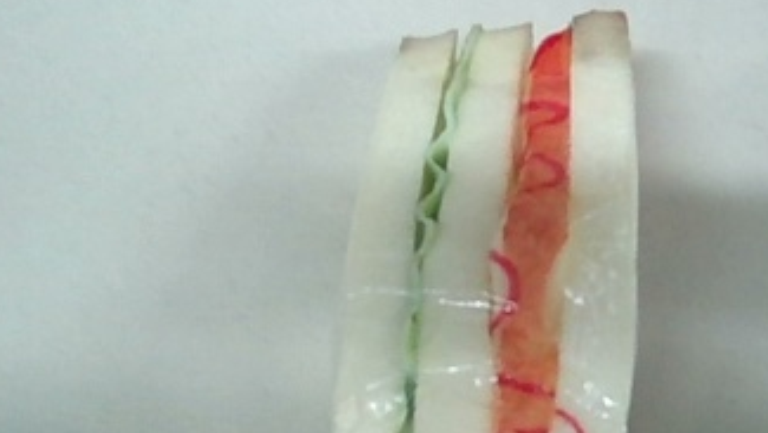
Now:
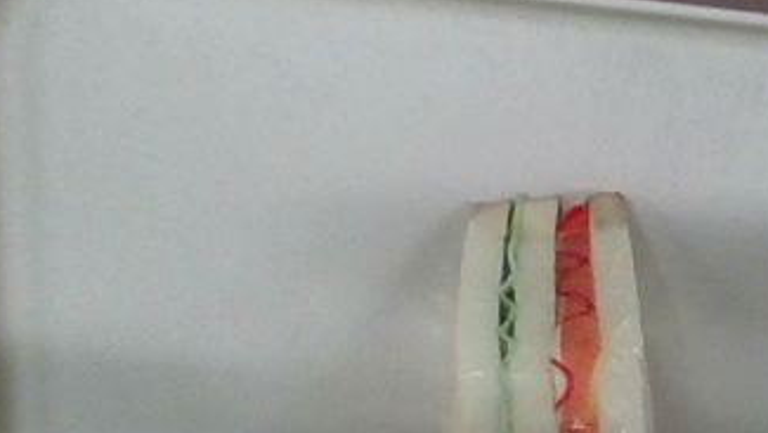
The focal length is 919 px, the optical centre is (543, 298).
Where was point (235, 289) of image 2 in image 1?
[140, 235]
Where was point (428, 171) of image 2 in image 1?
[375, 60]
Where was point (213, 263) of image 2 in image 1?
[110, 203]
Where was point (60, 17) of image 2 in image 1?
out of view
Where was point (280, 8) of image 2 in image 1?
out of view
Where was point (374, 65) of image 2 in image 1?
out of view
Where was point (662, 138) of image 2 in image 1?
out of view
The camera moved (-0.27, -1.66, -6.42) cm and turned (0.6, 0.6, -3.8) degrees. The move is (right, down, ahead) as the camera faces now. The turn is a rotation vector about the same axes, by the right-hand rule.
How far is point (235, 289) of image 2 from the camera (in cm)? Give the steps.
Match in image 1: (140, 235)
Lens distortion: small
Without the rotation = (140, 235) rotated by (-0.6, -0.6, 3.8) degrees = (134, 217)
Parallax in x = 134 - 235 = -101 px
Pixels from centre = 134 - 543 = -409 px
Depth = (focal length × move right - pixels from centre × move ahead) / parallax = (919 × (-0.27) - (-409) × (-6.42)) / (-101) = (-248.13 - 2625.78) / (-101) = -2873.91 / (-101) = 28.5 cm
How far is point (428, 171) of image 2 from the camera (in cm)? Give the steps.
Match in image 1: (375, 60)
Lens distortion: small
Without the rotation = (375, 60) rotated by (-0.6, -0.6, 3.8) degrees = (381, 59)
Parallax in y = 59 - 171 = -112 px
Pixels from centre = 59 - 298 = -239 px
Depth = (focal length × move down - pixels from centre × move ahead) / parallax = (919 × (-1.66) - (-239) × (-6.42)) / (-112) = (-1525.54 - 1534.38) / (-112) = -3059.92 / (-112) = 27.3 cm
